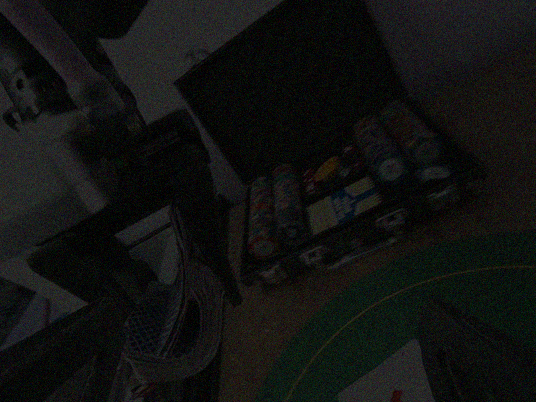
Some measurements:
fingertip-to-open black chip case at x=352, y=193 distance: 34 cm.
